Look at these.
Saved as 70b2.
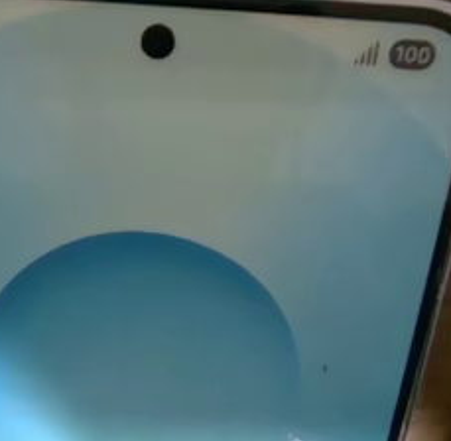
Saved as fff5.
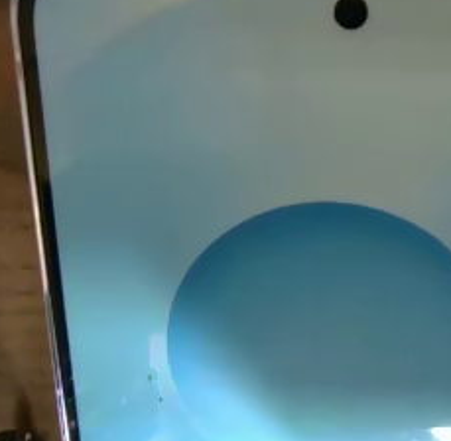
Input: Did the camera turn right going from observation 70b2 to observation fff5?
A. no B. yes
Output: A
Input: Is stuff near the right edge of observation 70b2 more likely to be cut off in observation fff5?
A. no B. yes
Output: B
